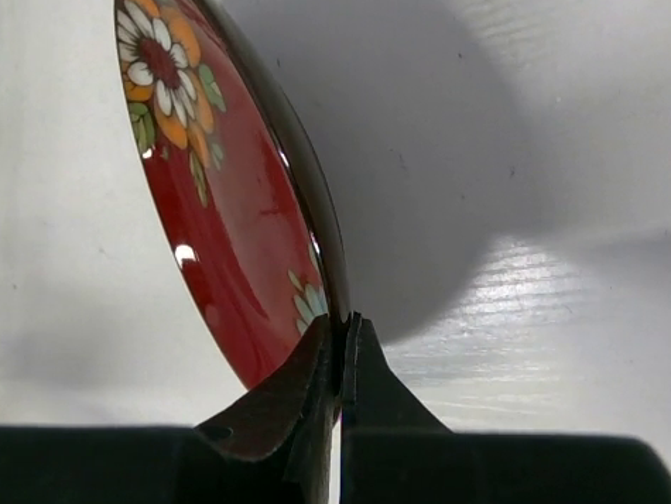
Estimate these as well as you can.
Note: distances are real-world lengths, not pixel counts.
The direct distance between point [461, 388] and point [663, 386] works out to 6.8 cm.
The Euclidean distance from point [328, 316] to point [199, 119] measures 9.2 cm.
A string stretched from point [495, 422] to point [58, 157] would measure 25.5 cm.
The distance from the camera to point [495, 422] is 19.9 cm.
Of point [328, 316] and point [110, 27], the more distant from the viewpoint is point [110, 27].
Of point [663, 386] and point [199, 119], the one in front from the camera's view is point [663, 386].
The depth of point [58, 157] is 30.1 cm.
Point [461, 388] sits 20.3 cm from the camera.
